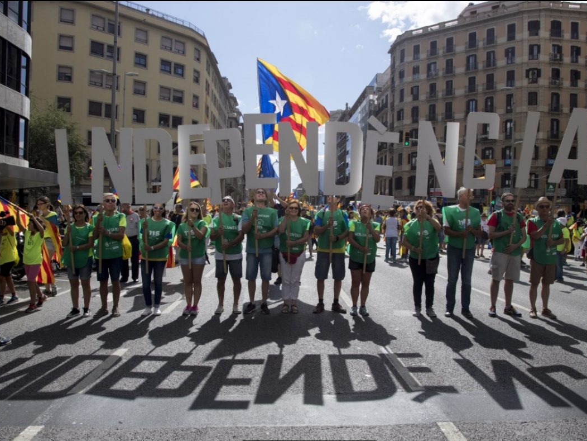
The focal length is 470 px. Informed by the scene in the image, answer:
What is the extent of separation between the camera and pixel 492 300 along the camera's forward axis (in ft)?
24.7

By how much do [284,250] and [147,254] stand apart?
7.12 feet

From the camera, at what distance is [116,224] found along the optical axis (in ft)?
24.8

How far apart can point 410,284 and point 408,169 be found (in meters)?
55.0

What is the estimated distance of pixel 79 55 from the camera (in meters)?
44.3

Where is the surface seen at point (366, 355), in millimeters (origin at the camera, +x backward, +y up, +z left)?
(-5424, -1558, -844)

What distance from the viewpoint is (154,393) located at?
436cm

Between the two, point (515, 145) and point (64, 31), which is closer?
point (64, 31)

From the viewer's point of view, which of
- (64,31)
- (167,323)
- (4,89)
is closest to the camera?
(167,323)

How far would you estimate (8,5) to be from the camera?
20162mm

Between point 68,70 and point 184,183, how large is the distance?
43445mm

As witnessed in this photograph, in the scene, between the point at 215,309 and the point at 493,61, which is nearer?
the point at 215,309

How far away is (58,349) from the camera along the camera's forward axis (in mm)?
5746

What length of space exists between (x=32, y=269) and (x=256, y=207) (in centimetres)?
390

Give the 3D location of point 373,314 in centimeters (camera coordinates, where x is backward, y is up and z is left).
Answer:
(-761, -153, -130)

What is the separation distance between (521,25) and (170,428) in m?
65.2

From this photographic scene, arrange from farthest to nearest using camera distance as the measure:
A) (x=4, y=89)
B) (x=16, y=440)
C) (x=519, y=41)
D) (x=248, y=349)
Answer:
1. (x=519, y=41)
2. (x=4, y=89)
3. (x=248, y=349)
4. (x=16, y=440)

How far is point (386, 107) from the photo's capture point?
237 ft

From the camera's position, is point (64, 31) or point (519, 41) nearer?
point (64, 31)

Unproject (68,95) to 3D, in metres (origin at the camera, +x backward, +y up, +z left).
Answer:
(-44.35, 11.59, 20.80)

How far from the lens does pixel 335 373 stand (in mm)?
4828

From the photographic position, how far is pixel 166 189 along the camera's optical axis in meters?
7.26

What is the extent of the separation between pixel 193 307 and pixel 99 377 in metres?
2.88
